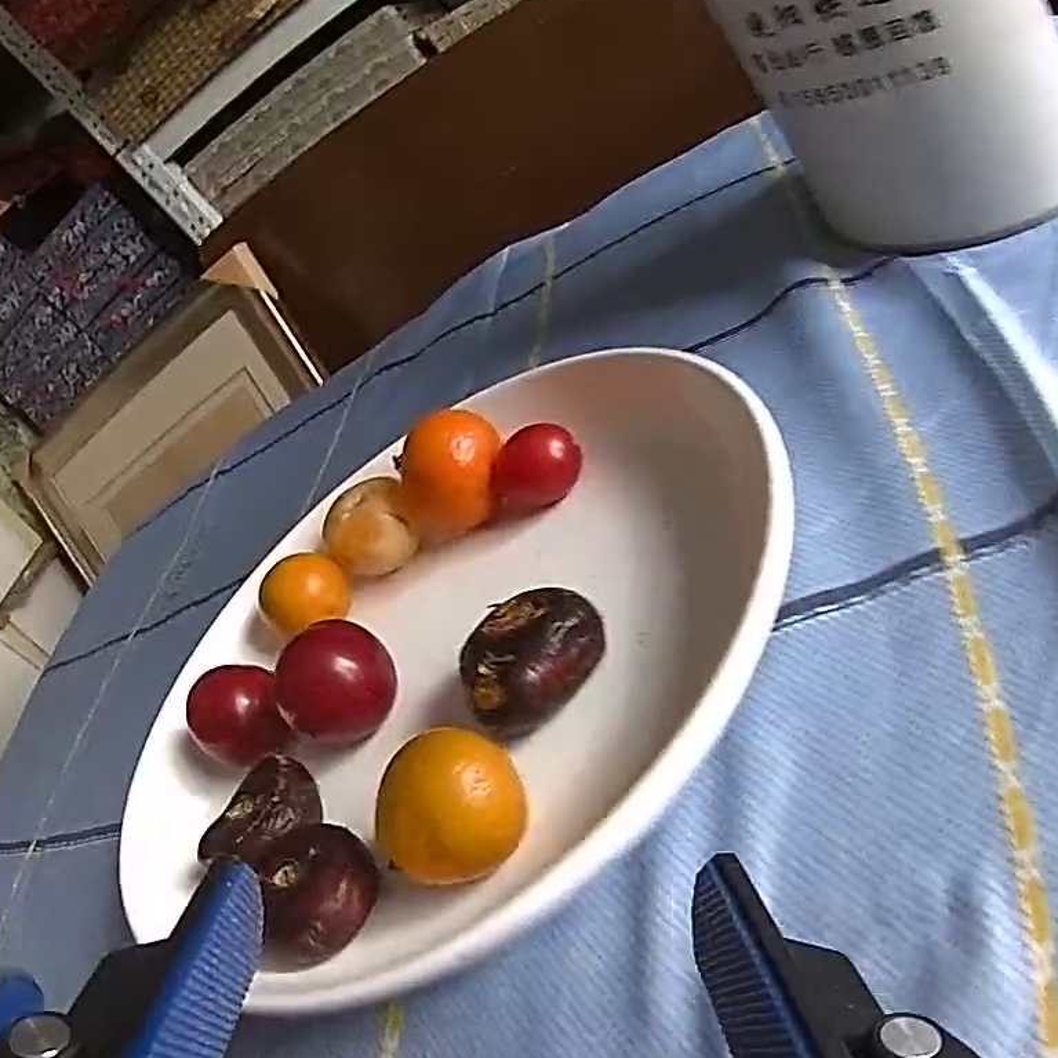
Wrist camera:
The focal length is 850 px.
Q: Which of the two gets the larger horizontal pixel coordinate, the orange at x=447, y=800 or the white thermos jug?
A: the white thermos jug
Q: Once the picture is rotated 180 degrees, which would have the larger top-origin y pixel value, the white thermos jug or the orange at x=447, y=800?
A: the white thermos jug
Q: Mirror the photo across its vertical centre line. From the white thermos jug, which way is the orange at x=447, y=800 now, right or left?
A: right
